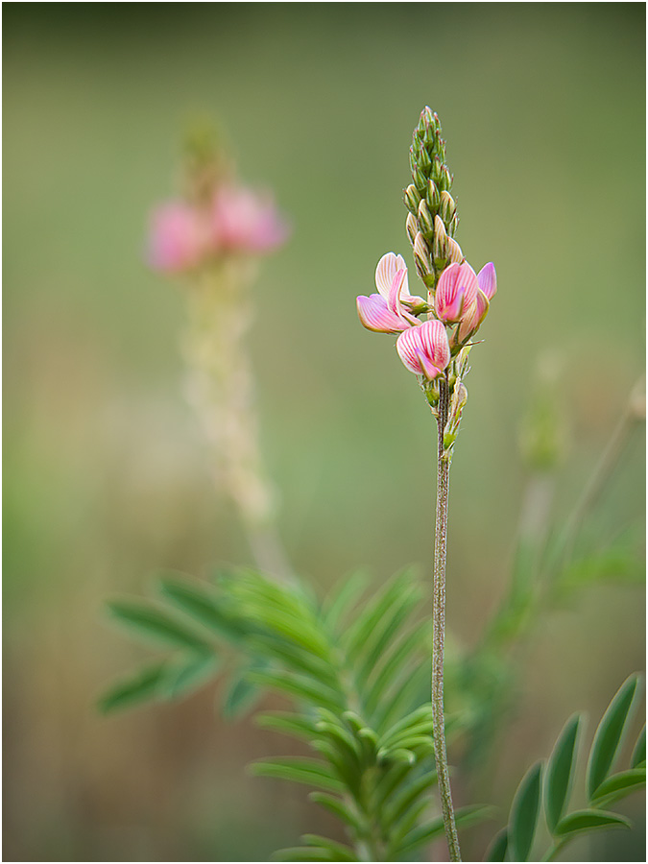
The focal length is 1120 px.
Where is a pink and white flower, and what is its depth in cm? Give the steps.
Pixel: (389, 299)
Endpoints: (384, 332), (395, 254)
Apparent span = sqrt((395 - 384)**2 + (332 - 254)**2) = 79 px
True span ~ 1.2 cm
Depth = focal length * true span / apparent span = 1120 * 1.2 / 79 = 17.0 cm
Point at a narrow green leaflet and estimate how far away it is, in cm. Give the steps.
Pixel: (610, 735)
Endpoints: (588, 797), (632, 675)
Apparent span = sqrt((632 - 588)**2 + (797 - 675)**2) = 130 px
True span ~ 2.2 cm
Depth = focal length * true span / apparent span = 1120 * 2.2 / 130 = 19.0 cm
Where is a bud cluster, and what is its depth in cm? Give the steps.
Pixel: (443, 280)
Endpoints: (425, 110), (448, 459)
Apparent span = sqrt((448 - 425)**2 + (459 - 110)**2) = 350 px
True span ~ 5.0 cm
Depth = focal length * true span / apparent span = 1120 * 5.0 / 350 = 16.0 cm
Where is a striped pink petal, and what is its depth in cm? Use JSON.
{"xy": [455, 291], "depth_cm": 15.7}
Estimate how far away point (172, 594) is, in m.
0.247
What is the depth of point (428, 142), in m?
0.159
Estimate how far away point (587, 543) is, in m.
0.277
